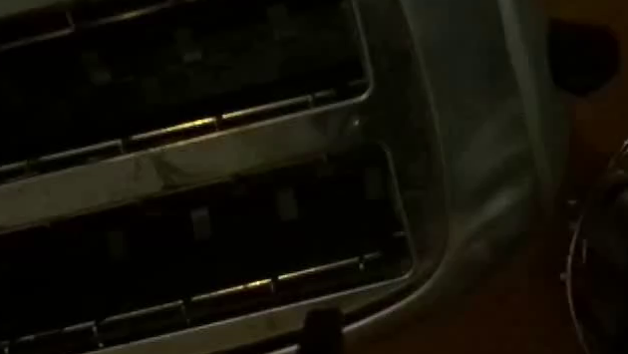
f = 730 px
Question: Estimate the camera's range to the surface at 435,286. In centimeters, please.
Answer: 20.9 cm

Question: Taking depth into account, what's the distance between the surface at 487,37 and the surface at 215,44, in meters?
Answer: 0.073 m

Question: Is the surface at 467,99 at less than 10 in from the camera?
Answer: yes

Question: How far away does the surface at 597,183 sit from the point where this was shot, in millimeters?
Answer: 345 mm

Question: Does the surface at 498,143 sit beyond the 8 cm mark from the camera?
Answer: yes

